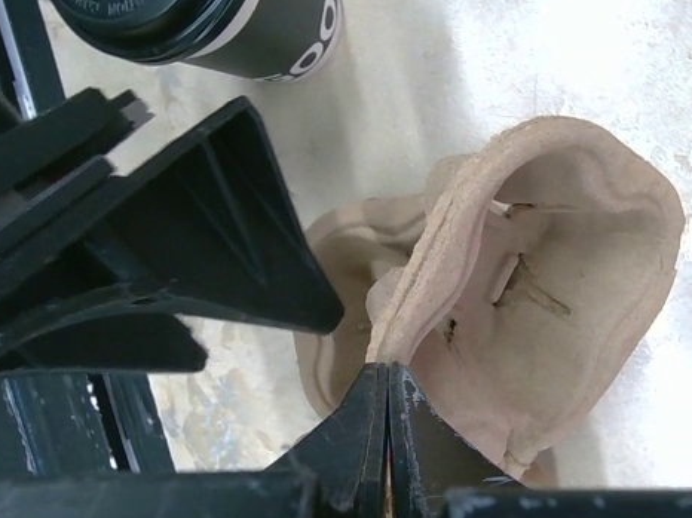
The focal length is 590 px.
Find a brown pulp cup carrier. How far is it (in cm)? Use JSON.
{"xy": [560, 267], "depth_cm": 19.2}
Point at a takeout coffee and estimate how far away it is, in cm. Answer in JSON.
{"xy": [198, 0], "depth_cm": 18.4}
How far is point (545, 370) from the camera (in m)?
0.197
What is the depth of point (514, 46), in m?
0.267
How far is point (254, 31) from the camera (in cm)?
21.4
